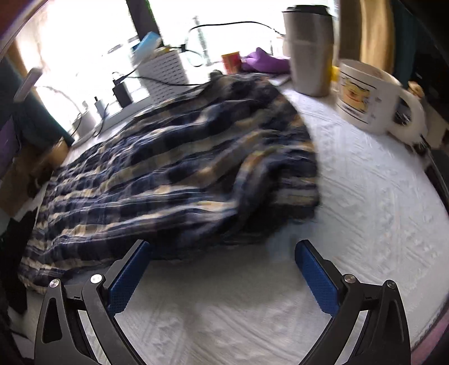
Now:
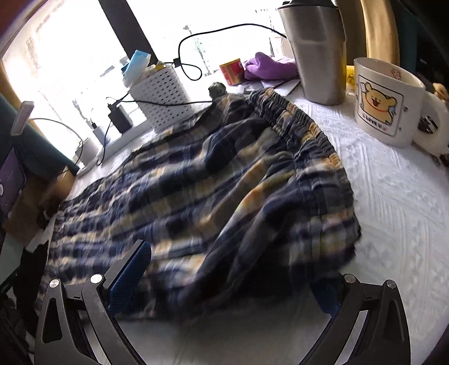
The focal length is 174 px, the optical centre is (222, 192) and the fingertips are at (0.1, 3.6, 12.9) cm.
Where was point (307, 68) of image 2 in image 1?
[299, 65]
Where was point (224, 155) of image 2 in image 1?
[222, 122]
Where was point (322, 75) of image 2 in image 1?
[311, 71]
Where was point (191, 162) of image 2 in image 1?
[192, 124]
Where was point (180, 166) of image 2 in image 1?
[182, 127]
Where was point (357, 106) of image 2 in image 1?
[337, 98]
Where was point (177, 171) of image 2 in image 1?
[180, 130]
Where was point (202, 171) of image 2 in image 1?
[202, 131]
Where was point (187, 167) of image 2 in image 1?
[189, 127]
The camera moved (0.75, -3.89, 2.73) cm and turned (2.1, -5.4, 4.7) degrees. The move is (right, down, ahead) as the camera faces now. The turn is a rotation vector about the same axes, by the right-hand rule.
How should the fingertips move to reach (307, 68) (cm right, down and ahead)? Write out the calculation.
Same point in image 1: (299, 65)
Lens distortion: too large to triangulate
Depth by eye ≈ 17.0 cm
Right of the camera ≈ 11.4 cm
Down from the camera ≈ -16.7 cm
Offset = (right, down, depth) - fingertips = (11.4, -16.7, 17.0) - (0.1, 3.6, 12.9) = (11.3, -20.3, 4.1) cm
Between the fingers? no
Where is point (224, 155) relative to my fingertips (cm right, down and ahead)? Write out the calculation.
Same point in image 1: (222, 122)
Lens distortion: too large to triangulate
Depth by eye ≈ 15.0 cm
Right of the camera = (x - centre x) · depth / focal length = (224 - 222) · 15.0 / 174 = 0.2 cm
Down from the camera = (y - centre y) · depth / focal length = (155 - 192) · 15.0 / 174 = -3.2 cm
Offset = (right, down, depth) - fingertips = (0.2, -3.2, 15.0) - (0.1, 3.6, 12.9) = (0.1, -6.8, 2.1) cm
Between the fingers? no
